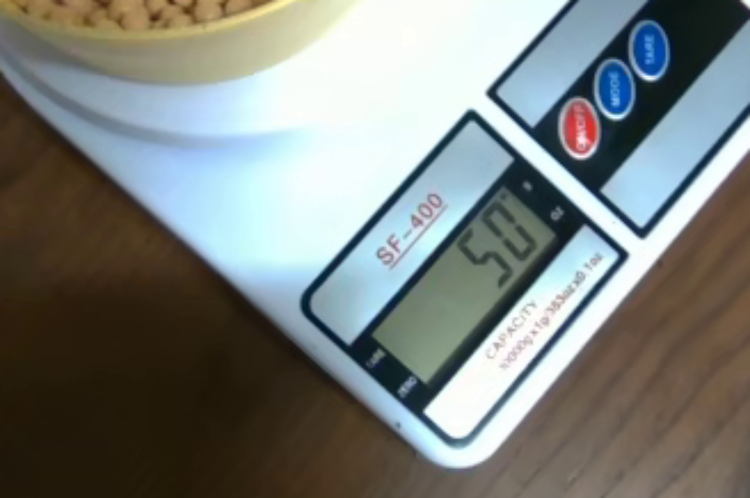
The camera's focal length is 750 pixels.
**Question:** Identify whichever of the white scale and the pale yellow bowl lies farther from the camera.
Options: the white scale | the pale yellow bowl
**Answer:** the white scale

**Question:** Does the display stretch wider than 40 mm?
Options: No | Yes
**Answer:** No

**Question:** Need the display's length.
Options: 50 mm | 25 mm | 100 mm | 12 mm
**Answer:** 50 mm

